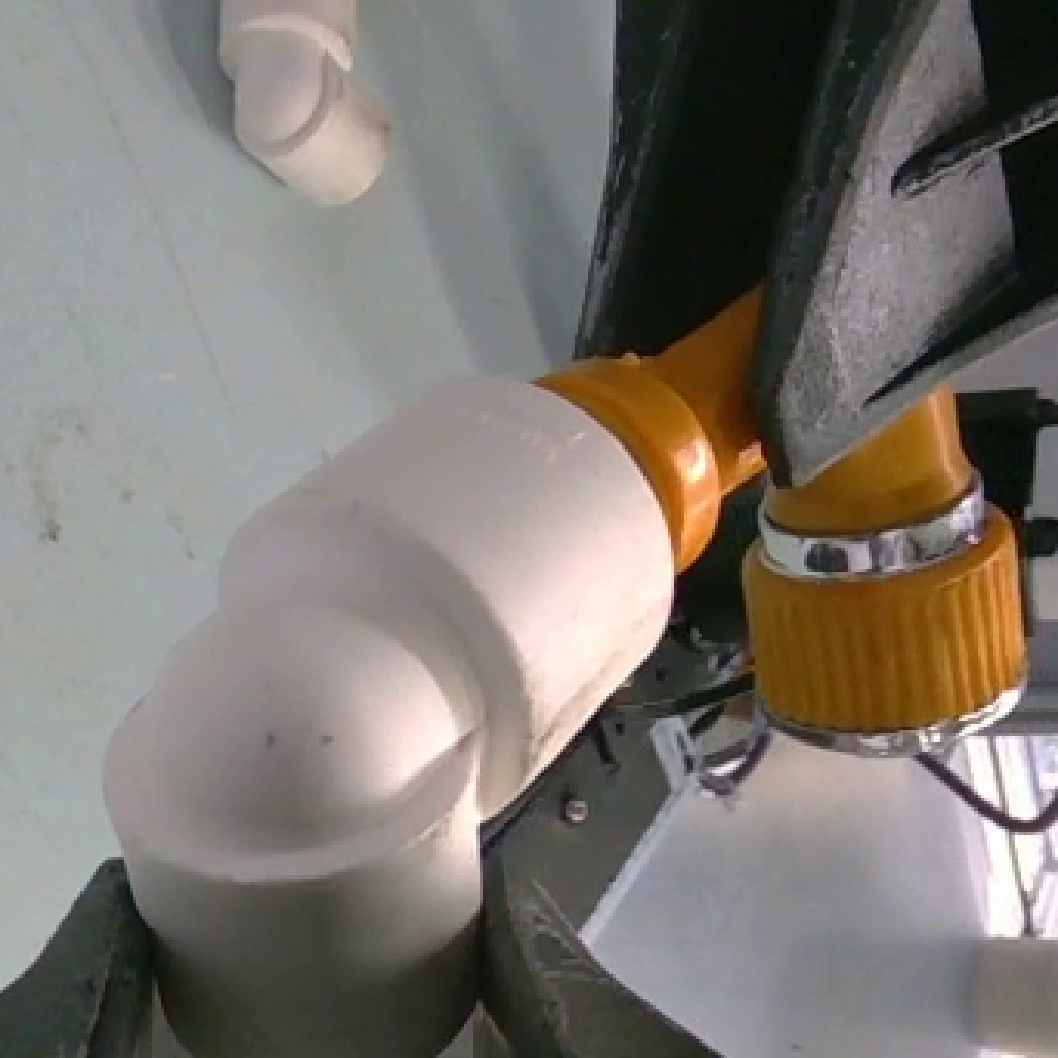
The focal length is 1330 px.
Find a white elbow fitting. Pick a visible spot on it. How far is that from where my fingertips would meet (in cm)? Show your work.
Where the fingertips would meet: at (334, 886), depth ≈ 14.9 cm
White elbow fitting: at (431, 623), depth ≈ 11.5 cm
Forward = object depth - fingertip depth = 11.5 - 14.9 = -3.4 cm
Right of the fingertips ≈ 0.9 cm
Down from the fingertips ≈ -2.7 cm
Straight-line distance = sqrt(forward^2 + right^2 + down^2) = sqrt((-3.4)^2 + 0.9^2 + (-2.7)^2) = 4.4 cm
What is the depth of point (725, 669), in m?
0.549
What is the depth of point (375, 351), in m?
0.424
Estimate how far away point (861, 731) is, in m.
0.188
